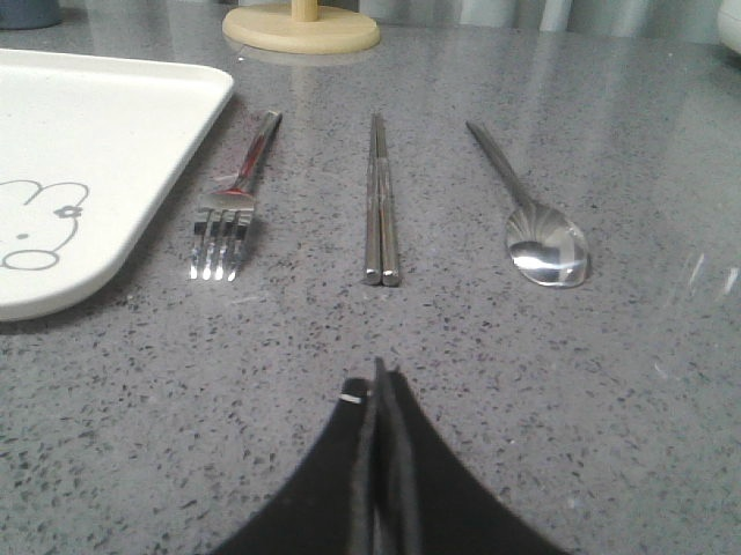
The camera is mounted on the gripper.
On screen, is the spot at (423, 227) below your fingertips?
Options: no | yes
no
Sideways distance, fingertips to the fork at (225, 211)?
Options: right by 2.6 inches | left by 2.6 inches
left by 2.6 inches
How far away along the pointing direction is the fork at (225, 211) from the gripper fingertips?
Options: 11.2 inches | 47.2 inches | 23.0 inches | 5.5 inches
5.5 inches
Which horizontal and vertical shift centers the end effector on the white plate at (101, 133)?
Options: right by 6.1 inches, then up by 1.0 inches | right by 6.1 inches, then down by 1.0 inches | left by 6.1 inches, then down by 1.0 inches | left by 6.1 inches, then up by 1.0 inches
left by 6.1 inches, then up by 1.0 inches
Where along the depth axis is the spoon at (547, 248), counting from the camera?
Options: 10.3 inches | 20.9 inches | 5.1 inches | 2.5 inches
10.3 inches
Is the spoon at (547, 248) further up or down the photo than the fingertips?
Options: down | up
up
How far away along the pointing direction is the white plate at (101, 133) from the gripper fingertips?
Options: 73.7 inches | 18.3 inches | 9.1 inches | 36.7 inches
9.1 inches
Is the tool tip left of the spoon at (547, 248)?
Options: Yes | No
Yes
